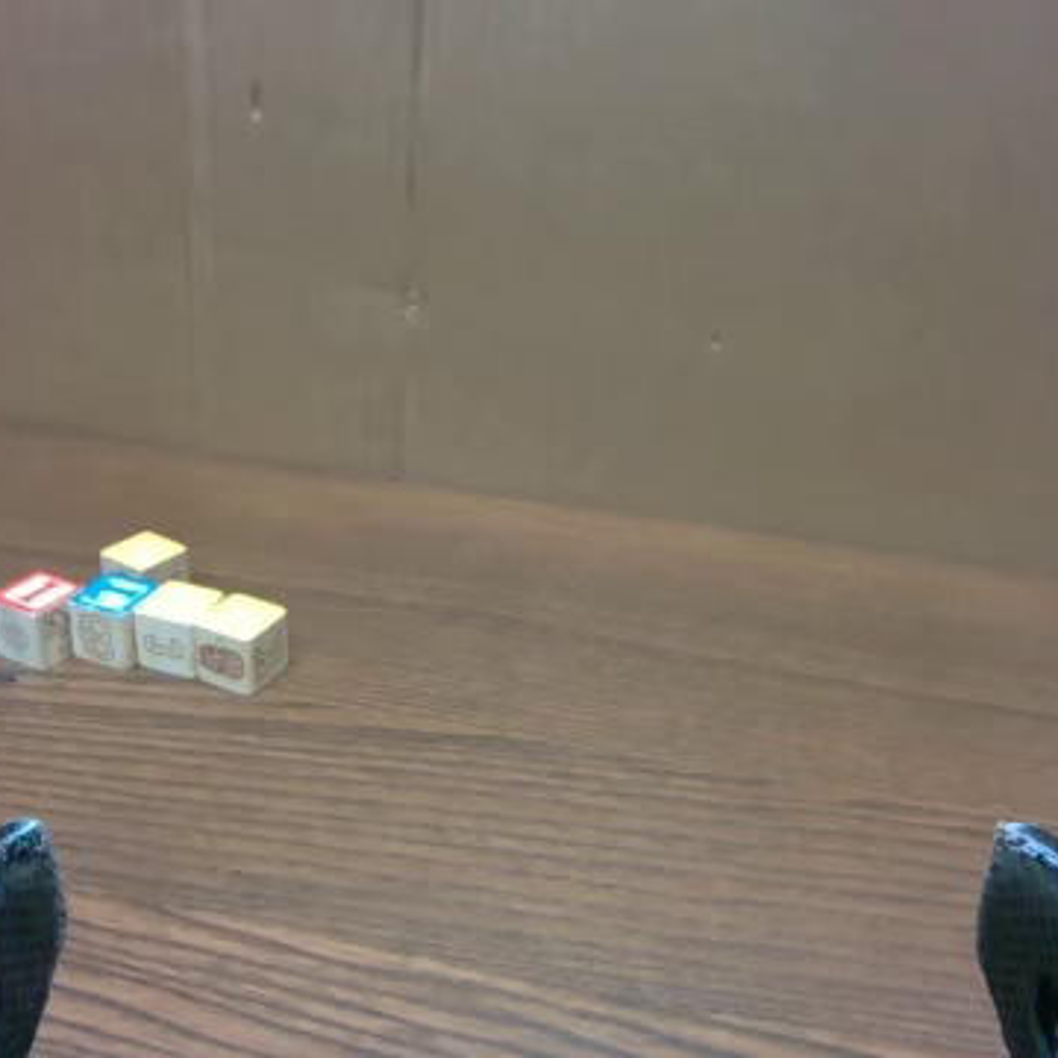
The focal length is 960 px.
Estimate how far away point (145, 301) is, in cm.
63.3
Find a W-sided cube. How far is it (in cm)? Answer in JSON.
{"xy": [30, 618], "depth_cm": 41.5}
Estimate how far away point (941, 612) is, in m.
0.540
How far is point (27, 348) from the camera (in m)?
0.664
